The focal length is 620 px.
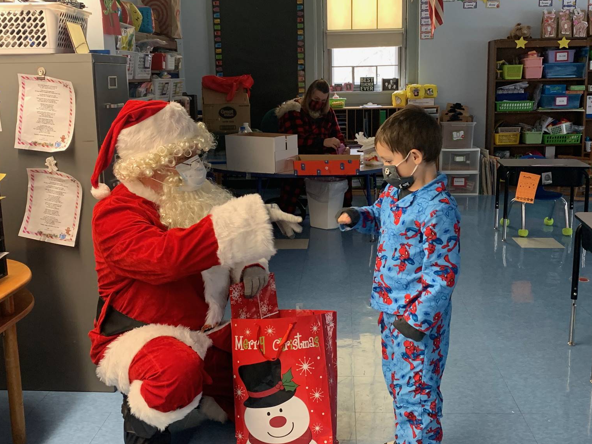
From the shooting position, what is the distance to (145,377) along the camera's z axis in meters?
2.09

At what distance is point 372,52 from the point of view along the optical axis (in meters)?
7.89

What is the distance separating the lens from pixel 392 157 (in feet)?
6.56

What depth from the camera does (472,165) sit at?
7.23 metres

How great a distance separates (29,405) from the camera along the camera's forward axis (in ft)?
8.91

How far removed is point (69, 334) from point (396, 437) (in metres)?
1.51

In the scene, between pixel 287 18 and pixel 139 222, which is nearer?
pixel 139 222

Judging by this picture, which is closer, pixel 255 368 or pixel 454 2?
pixel 255 368

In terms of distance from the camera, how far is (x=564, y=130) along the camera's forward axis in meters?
7.33

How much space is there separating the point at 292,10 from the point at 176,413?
6.36 meters

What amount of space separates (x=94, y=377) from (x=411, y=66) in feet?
19.9

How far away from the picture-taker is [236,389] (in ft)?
7.37

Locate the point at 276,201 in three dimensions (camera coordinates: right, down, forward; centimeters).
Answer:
(-19, -20, 621)

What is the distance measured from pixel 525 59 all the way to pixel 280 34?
2926mm

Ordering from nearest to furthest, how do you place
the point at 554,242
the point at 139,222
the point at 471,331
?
the point at 139,222 < the point at 471,331 < the point at 554,242

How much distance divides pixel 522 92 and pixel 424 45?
1.31 m

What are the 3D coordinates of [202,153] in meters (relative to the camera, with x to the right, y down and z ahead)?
(-0.36, -0.27, 2.44)

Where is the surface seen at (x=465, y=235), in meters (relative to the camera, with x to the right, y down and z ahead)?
(1.48, 0.12, 5.42)

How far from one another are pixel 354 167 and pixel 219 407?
2.75 metres

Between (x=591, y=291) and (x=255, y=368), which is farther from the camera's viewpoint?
(x=591, y=291)

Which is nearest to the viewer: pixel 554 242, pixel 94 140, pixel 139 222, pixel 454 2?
pixel 139 222

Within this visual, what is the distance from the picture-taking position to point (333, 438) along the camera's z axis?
2.27m

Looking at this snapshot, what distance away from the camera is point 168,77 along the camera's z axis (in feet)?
19.8
